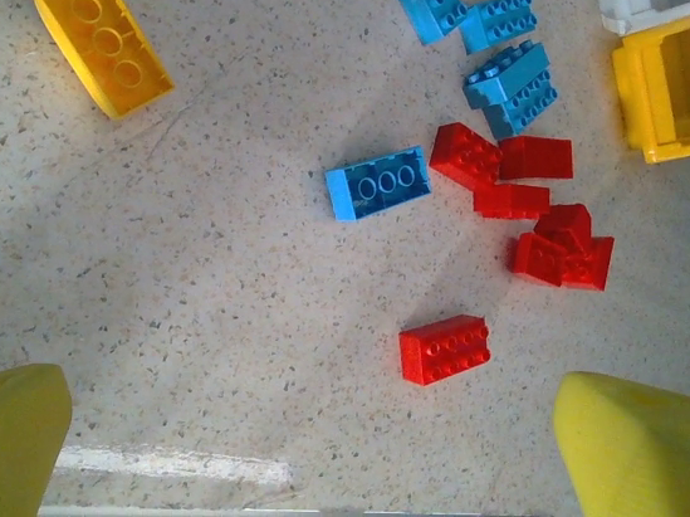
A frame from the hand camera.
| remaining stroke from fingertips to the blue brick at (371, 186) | 20.1 centimeters |
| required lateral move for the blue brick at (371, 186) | right |
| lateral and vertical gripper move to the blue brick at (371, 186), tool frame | 3.6 centimeters to the right / 4.5 centimeters down |
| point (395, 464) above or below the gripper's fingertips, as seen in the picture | below |
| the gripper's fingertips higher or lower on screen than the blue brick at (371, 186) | lower |
